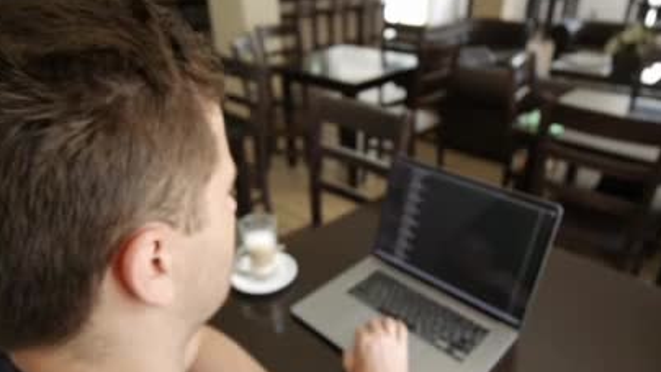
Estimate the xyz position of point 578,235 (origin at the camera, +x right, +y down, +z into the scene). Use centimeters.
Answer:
(93, 19, 165)

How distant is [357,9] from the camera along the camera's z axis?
5.25 meters

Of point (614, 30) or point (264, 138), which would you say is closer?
point (264, 138)

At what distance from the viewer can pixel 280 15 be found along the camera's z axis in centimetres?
427

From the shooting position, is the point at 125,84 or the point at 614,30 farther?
the point at 614,30

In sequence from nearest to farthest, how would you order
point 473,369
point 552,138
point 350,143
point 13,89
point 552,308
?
point 13,89
point 473,369
point 552,308
point 552,138
point 350,143

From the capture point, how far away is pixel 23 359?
17.2 inches

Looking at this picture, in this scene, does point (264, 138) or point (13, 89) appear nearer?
point (13, 89)

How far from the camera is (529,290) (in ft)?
2.48

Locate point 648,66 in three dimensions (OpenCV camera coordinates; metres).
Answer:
(1.64, -0.61, 2.30)

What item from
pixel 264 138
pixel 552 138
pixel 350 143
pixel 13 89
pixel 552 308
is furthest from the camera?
pixel 350 143

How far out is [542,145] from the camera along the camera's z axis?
155 cm

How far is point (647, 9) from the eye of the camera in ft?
15.5

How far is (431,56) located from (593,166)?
1615mm

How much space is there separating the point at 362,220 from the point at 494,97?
61.9 inches

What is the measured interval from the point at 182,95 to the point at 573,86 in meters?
2.53

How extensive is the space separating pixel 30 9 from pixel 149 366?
343mm

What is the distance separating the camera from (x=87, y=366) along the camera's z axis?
0.43m

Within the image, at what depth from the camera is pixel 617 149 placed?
1.65m

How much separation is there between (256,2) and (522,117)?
239 centimetres

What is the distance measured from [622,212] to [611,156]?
0.22 meters

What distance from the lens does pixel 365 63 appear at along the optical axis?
3.14 meters

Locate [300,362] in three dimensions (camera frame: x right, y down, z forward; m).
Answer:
(-0.05, 0.30, 0.75)
